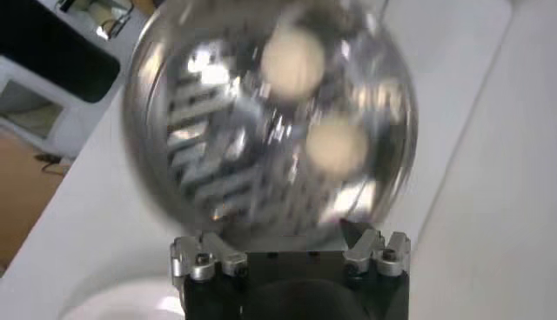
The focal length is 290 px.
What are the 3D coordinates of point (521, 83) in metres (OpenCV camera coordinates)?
(0.507, -0.170, 0.604)

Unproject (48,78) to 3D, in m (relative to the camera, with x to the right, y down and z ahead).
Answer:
(-0.670, -0.243, 0.821)

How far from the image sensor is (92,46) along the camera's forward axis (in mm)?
868

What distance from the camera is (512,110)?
1.958ft

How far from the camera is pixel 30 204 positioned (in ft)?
3.455

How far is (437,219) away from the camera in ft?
1.813

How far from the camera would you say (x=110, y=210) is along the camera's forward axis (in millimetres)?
444

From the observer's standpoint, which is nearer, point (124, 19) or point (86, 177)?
point (86, 177)

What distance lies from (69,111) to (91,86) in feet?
0.369

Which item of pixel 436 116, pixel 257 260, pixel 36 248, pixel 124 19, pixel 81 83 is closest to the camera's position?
pixel 257 260

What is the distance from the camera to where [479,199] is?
0.573 metres

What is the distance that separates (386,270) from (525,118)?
2.179 feet

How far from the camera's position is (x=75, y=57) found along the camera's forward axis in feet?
2.725

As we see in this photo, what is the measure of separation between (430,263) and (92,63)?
1.044 metres

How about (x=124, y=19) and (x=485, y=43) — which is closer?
(x=485, y=43)

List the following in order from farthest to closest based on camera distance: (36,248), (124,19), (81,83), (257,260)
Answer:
(124,19), (81,83), (36,248), (257,260)

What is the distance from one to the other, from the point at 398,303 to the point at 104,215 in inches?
17.78

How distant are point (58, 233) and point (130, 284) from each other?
13.3cm

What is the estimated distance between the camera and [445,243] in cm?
55.4

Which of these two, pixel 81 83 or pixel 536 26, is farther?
pixel 81 83

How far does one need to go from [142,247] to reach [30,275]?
0.155m

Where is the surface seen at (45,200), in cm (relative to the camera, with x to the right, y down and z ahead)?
(-86.4, 13.6, 104.7)

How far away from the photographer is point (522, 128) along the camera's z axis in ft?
1.965
